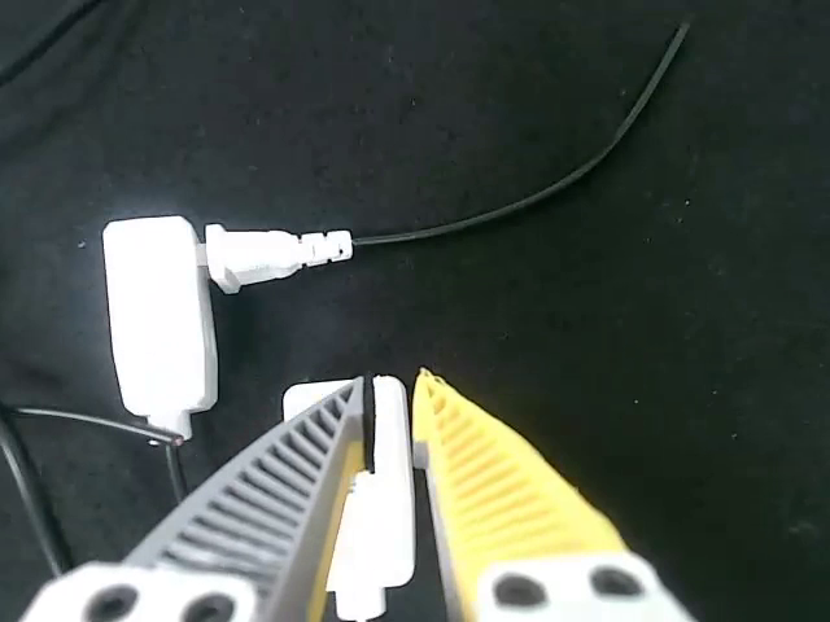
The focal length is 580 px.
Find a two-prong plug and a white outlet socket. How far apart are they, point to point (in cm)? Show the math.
Two-prong plug: pixel (265, 249), depth ≈ 16.0 cm
White outlet socket: pixel (378, 518), depth ≈ 14.5 cm
Gap across the image ≈ 7.5 cm
Depth gap = 16.0 - 14.5 = 1.5 cm
Distance = sqrt(gap across the image^2 + depth gap^2) = sqrt(7.5^2 + 1.5^2) = 7.6 cm
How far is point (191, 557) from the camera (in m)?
0.079
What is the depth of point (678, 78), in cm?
18.5
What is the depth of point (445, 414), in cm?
11.7
